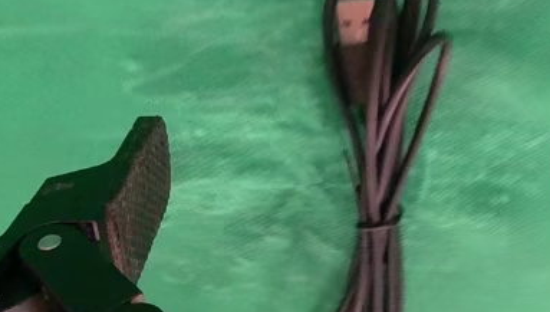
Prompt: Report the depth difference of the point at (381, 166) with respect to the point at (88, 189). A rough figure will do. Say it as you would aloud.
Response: eight centimetres

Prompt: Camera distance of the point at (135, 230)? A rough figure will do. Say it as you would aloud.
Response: twelve centimetres

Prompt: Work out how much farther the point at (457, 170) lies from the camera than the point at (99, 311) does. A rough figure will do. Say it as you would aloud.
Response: eleven centimetres

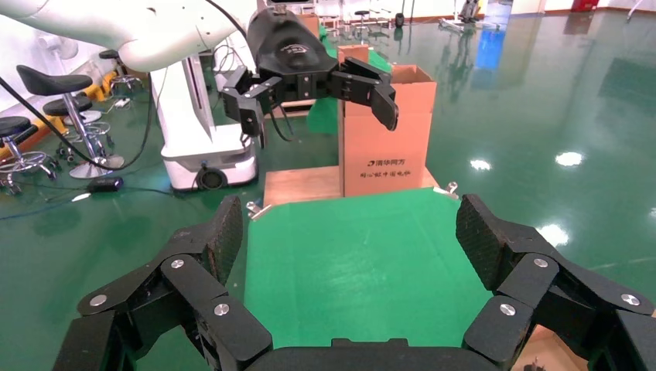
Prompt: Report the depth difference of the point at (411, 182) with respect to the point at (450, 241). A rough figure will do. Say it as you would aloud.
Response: fifty-seven centimetres

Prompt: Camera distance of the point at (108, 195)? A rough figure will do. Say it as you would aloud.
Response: one hundred ninety-four centimetres

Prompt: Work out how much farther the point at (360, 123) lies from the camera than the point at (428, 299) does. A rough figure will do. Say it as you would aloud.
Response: fifty-four centimetres

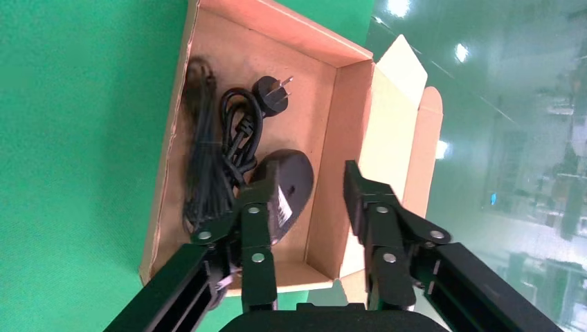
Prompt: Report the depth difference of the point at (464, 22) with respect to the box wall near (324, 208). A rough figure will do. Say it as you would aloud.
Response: eighteen centimetres

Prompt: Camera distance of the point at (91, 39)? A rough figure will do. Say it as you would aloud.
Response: twenty centimetres

